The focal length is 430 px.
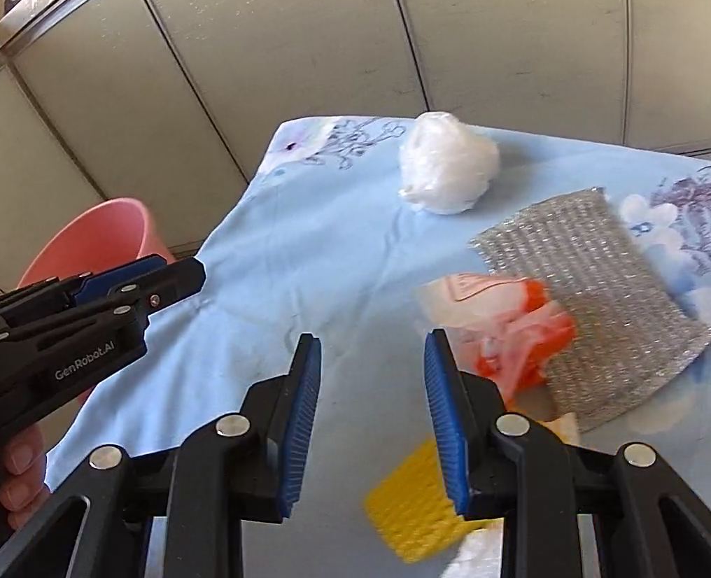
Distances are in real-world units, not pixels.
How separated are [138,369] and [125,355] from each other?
148 mm

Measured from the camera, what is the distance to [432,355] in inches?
4.48

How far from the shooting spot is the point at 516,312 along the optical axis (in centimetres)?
16.9

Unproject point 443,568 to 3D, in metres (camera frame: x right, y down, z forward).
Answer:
(0.036, 0.124, 0.158)

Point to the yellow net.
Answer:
(418, 506)

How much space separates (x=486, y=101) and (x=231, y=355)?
0.652m

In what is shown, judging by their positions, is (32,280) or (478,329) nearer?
(478,329)

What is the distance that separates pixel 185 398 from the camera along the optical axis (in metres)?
0.251

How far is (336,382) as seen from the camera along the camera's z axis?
0.229 m

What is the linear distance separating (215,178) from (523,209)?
0.754 meters

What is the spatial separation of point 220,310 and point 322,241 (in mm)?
84

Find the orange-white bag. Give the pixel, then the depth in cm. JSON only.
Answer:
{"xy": [499, 332], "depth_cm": 16.9}

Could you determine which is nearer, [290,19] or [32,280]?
[32,280]

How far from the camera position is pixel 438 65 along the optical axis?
64.4 cm

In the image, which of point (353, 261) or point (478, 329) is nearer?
point (478, 329)

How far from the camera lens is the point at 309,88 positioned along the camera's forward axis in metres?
0.689

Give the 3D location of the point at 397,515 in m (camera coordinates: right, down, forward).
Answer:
(0.016, 0.091, 0.156)

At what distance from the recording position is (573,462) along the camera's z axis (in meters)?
0.072

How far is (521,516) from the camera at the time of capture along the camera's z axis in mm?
57
